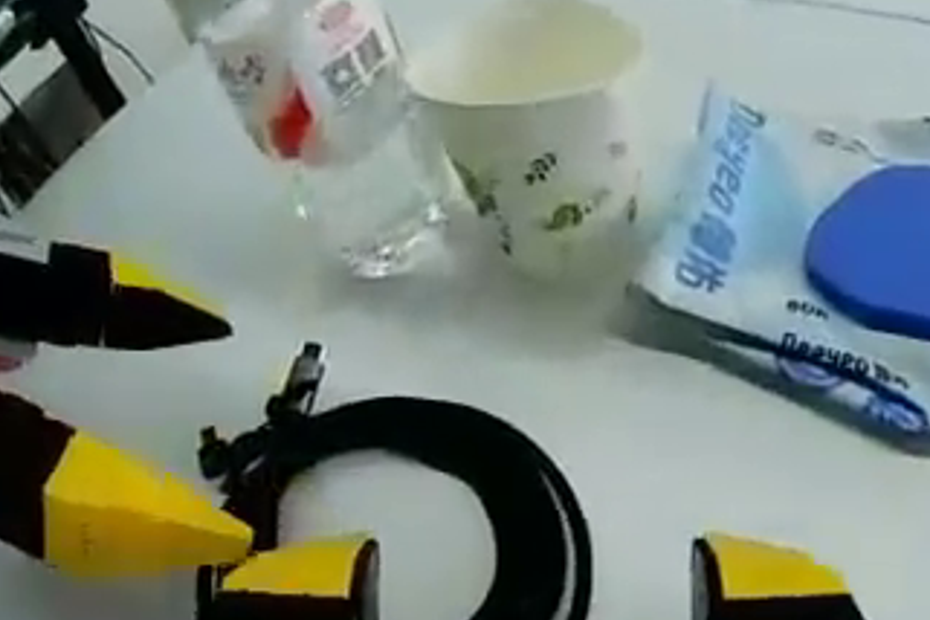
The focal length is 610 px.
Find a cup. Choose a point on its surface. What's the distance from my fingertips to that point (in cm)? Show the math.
Where the fingertips would meet: pixel (572, 513), depth ≈ 12.8 cm
Cup: pixel (557, 126), depth ≈ 15.6 cm
Ahead = object depth − fingertip depth = 15.6 − 12.8 = 2.8 cm
Right of the fingertips ≈ -0.2 cm
Down from the fingertips ≈ -9.1 cm
Total distance = √(ahead² + right² + down²) = √(2.8² + (-0.2)² + (-9.1)²) = 9.5 cm
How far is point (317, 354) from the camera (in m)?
0.19
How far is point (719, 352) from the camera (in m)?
0.18
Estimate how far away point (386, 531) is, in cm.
16.3
